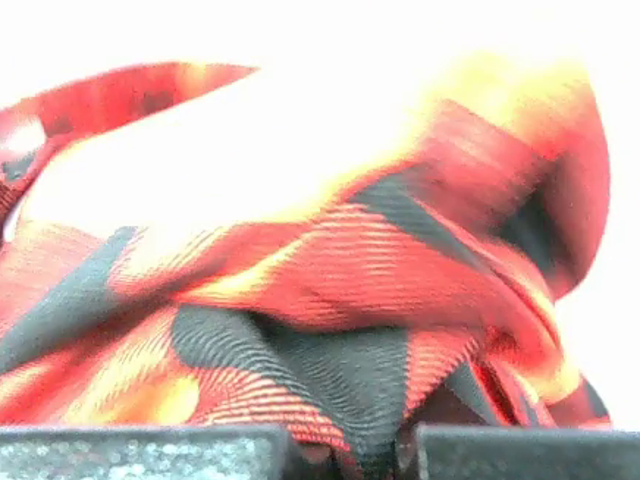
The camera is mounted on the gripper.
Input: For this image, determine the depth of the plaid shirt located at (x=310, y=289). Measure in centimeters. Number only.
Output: 9.7
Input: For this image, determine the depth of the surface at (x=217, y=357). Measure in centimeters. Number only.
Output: 9.0
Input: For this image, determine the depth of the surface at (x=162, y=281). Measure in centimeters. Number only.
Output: 10.4
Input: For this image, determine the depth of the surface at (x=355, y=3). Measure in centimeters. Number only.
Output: 66.5
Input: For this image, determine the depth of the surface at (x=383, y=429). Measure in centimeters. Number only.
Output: 7.6
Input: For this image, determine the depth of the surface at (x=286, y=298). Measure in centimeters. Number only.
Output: 9.7
